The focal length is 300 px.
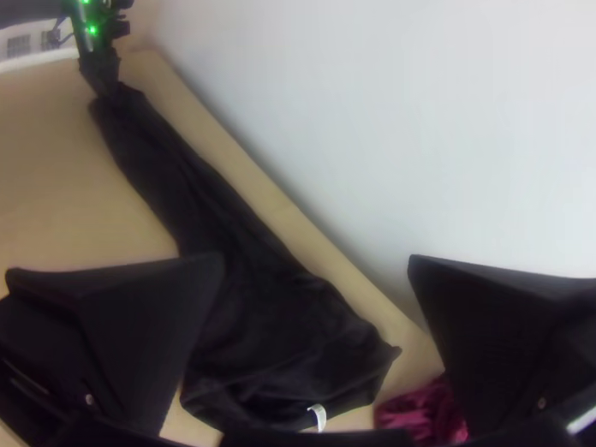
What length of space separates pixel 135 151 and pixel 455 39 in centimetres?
55.6

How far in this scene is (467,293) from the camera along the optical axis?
68mm

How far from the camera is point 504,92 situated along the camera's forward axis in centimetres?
34.1

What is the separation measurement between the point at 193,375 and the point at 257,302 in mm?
125

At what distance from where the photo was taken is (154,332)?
0.07m

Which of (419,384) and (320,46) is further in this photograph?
(320,46)

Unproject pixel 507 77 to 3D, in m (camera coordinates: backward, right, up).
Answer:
(-0.328, 0.324, 0.217)

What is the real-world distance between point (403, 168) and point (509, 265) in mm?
281

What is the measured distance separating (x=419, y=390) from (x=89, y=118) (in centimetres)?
73.2

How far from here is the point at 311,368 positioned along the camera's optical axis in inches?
13.59

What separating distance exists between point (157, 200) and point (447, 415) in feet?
1.69

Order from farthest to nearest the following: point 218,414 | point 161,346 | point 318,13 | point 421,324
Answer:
point 421,324
point 318,13
point 218,414
point 161,346

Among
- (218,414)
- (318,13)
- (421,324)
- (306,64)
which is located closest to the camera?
(218,414)

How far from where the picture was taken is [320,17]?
1.550 feet

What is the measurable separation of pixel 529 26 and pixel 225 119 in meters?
0.74

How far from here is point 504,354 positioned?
5.2cm

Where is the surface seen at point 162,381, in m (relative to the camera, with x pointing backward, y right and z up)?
(-0.070, -0.039, -0.047)

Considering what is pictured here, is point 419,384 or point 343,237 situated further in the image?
point 343,237

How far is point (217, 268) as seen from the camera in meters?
0.10

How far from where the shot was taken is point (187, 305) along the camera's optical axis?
84mm

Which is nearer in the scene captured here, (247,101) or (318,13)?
(318,13)

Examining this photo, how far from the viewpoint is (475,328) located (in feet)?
0.21

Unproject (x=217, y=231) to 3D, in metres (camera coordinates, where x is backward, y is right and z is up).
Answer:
(-0.399, -0.112, -0.013)
